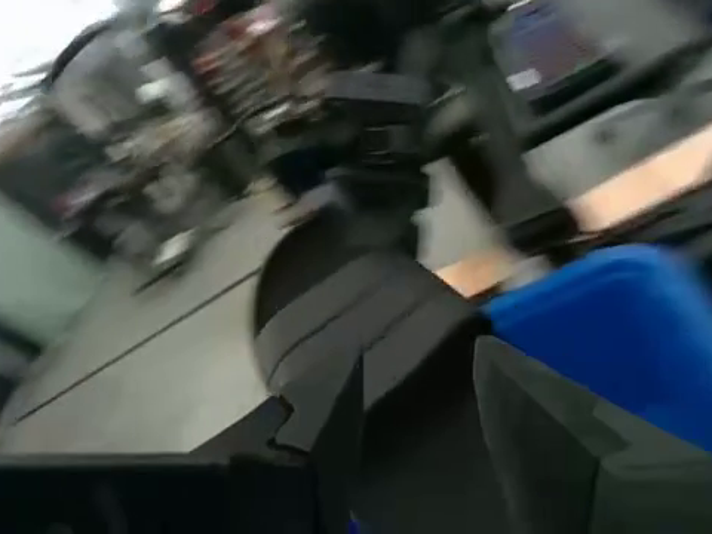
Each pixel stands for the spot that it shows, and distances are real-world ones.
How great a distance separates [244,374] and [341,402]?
2689mm

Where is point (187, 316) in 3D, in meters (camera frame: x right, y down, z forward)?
(-1.233, 0.367, 3.582)

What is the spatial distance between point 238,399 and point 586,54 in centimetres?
226.2

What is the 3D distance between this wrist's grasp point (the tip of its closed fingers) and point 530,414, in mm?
37

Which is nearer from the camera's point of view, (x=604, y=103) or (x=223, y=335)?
(x=604, y=103)

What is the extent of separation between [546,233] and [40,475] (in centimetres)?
54.0

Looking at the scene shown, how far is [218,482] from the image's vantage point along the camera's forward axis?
35 millimetres

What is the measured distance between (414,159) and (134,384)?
3.614 m

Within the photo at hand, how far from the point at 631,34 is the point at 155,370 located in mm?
3373

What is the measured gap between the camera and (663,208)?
539 mm

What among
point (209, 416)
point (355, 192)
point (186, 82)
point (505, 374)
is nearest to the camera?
point (505, 374)

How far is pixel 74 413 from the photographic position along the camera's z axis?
12.250 ft

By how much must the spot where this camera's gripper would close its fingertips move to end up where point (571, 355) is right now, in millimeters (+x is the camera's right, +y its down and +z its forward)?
(175, 58, 304)

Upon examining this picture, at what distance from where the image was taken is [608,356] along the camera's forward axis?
409 mm

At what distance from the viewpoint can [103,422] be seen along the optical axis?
333.2 cm

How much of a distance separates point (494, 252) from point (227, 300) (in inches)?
112.38

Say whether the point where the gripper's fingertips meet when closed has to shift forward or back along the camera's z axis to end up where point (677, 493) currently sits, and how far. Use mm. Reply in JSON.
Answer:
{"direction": "back", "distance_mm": 66}

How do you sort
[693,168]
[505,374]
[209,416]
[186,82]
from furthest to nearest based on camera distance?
[209,416] > [186,82] > [693,168] > [505,374]

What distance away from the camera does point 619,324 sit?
39.4cm

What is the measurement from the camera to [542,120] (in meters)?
0.742

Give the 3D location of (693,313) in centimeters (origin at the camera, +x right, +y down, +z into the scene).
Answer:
(23.7, 3.3, 32.3)

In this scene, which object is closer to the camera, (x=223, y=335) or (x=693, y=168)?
(x=693, y=168)

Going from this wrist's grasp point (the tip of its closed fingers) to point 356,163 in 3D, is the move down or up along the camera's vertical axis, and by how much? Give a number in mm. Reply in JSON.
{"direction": "up", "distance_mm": 79}

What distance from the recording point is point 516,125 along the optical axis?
0.544 m

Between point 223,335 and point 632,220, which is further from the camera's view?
point 223,335

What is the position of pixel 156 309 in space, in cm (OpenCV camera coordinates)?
(-165.2, 35.3, 405.3)

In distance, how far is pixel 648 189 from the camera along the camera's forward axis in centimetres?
58.8
